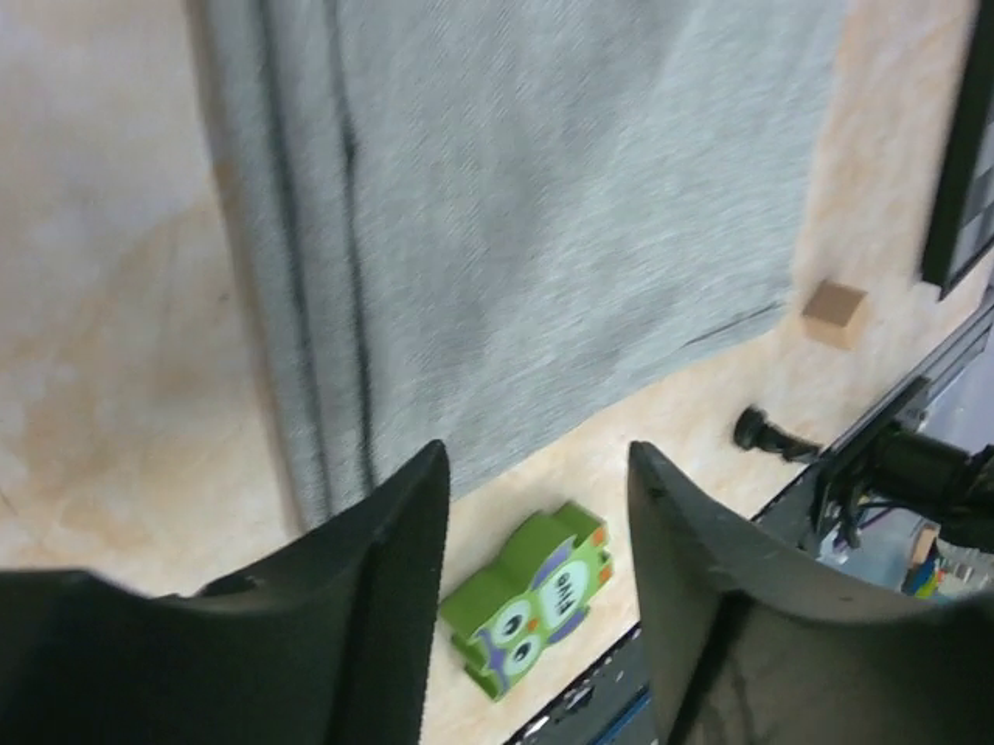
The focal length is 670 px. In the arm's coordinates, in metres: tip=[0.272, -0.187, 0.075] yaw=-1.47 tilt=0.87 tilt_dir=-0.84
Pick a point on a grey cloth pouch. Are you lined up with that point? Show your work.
Grey cloth pouch: at (511, 169)
Where the gripper would land if lowered vertically: (398, 383)
Gap right in the image ~ 0.039 m
Gap up in the image ~ 0.054 m
Image right, in the arm's axes = (cos(yaw), sin(yaw)) = (cos(-1.47), sin(-1.47)) = (0.101, -0.995)
Image up, in the arm's axes = (-sin(yaw), cos(yaw)) = (0.995, 0.101)
Move = gap right * image right + gap up * image up = 0.039 * (0.101, -0.995) + 0.054 * (0.995, 0.101) = (0.058, -0.033) m
Goal = tip + move = (0.272, -0.187) + (0.058, -0.033) = (0.330, -0.220) m
Length of the move = sqrt(0.058**2 + (-0.033)**2) = 0.067 m
Lined up (within 0.02 m)? 0.067 >= 0.02, so no
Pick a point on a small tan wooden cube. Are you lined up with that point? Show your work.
Small tan wooden cube: at (836, 314)
Where the gripper would land if lowered vertically: (398, 383)
Gap right in the image ~ 0.265 m
Gap up in the image ~ -0.036 m, ignoring height (the point only appears above the landing spot because of the viewpoint)
Image right, in the arm's axes = (cos(yaw), sin(yaw)) = (cos(-1.47), sin(-1.47)) = (0.101, -0.995)
Image up, in the arm's axes = (-sin(yaw), cos(yaw)) = (0.995, 0.101)
Move = gap right * image right + gap up * image up = 0.265 * (0.101, -0.995) + (-0.036) * (0.995, 0.101) = (-0.009, -0.267) m
Goal = tip + move = (0.272, -0.187) + (-0.009, -0.267) = (0.263, -0.454) m
Length of the move = sqrt((-0.009)**2 + (-0.267)**2) = 0.267 m
Lined up (within 0.02 m)? 0.267 >= 0.02, so no
